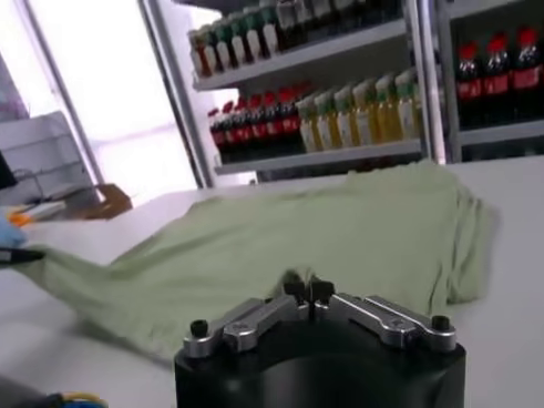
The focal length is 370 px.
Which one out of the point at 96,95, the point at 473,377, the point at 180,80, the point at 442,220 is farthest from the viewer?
the point at 96,95

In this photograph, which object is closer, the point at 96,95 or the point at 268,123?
the point at 268,123

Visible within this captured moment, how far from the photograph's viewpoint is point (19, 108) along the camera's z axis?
3103 mm

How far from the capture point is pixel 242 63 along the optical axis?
1.418 m

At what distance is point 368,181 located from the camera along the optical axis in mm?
659

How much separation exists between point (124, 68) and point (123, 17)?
31.8 cm

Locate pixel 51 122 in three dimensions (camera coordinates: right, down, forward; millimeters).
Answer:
(-1807, -669, 3153)

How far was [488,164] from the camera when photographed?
0.585 meters

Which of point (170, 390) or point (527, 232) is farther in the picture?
point (527, 232)

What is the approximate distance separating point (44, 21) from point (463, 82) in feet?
9.844

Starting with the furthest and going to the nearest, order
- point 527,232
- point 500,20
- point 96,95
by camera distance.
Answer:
point 96,95, point 500,20, point 527,232

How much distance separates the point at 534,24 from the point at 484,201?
100.9cm

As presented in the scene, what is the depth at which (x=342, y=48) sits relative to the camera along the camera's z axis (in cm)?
115.7

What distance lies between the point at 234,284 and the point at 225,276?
30mm

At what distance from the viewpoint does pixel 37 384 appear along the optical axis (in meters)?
0.374

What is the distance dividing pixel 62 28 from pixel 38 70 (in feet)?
1.569

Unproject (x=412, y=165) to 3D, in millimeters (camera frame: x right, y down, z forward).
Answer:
(263, -71, 667)

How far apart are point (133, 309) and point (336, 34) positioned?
109.0cm

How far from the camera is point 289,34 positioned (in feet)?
4.208

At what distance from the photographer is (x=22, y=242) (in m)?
0.965

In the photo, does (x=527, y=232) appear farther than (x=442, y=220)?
No

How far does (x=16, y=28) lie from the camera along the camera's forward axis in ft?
9.705

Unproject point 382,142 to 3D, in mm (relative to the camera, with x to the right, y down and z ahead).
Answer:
(374, -206, 1212)
